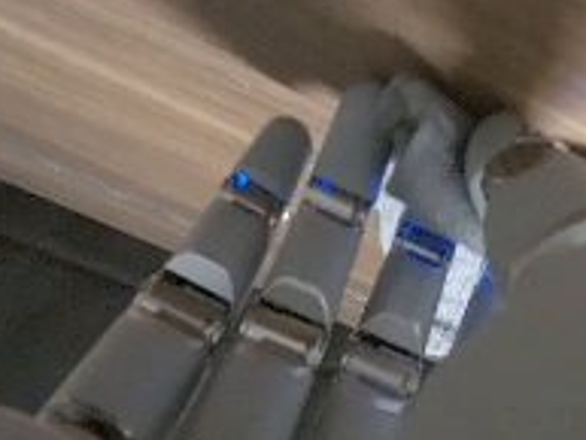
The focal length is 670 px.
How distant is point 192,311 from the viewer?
4.22 inches

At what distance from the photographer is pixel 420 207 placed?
127 mm

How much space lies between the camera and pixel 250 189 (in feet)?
0.40

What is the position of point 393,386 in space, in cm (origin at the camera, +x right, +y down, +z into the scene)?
(1.7, 2.6, 10.9)

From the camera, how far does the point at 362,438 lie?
104 millimetres

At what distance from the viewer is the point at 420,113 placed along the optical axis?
0.12 m

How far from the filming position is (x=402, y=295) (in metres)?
0.12

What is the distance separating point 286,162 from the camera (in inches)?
5.13

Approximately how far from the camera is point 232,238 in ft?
0.38

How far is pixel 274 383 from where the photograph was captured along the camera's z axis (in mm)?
104
